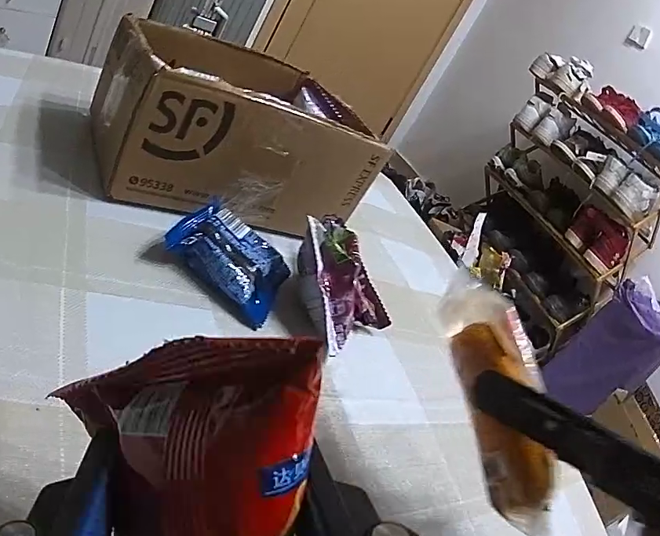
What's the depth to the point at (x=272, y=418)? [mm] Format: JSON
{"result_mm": 81}
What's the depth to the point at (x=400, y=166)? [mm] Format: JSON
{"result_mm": 2854}
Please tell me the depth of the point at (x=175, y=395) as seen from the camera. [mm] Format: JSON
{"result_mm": 88}
